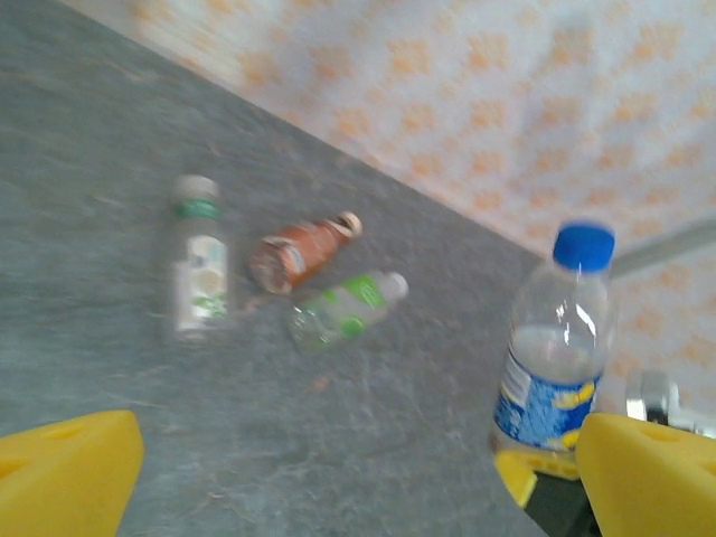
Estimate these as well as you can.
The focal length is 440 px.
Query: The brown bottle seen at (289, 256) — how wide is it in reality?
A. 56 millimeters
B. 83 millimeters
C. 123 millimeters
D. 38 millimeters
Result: A
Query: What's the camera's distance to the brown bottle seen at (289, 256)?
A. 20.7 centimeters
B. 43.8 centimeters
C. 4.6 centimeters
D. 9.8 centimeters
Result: B
